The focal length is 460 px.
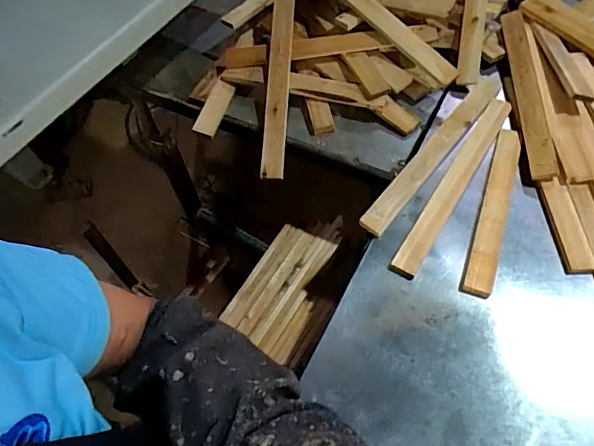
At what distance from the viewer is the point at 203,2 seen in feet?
4.356

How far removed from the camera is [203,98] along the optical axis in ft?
3.549

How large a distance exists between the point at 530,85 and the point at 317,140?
1.588 feet

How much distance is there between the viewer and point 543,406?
0.711 m

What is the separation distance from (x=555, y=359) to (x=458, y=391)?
17.5 centimetres

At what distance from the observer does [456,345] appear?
762mm

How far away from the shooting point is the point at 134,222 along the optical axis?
1819mm

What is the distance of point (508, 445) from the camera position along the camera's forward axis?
683 millimetres

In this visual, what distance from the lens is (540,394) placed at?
0.721 metres

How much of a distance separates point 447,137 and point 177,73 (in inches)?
26.31

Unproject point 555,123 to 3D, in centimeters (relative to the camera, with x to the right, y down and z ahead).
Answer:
(53.9, -20.9, 95.4)

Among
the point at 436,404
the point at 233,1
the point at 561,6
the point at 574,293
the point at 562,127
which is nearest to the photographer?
the point at 436,404

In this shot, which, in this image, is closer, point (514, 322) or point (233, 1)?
point (514, 322)

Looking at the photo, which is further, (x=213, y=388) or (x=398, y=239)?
(x=398, y=239)

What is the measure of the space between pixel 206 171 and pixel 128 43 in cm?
92.5

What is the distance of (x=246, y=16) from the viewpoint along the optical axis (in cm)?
114.7

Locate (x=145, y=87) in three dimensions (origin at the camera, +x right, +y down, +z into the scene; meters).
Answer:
(-0.385, -0.344, 1.159)

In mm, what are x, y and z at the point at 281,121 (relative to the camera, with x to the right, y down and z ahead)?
(-35, -230, 1037)

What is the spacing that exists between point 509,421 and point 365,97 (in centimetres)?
67.6

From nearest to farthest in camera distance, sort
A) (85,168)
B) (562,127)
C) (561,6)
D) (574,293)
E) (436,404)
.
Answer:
1. (436,404)
2. (574,293)
3. (562,127)
4. (561,6)
5. (85,168)

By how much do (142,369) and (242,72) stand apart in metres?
0.871

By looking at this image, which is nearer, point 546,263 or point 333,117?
point 546,263

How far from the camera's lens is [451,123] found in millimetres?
999
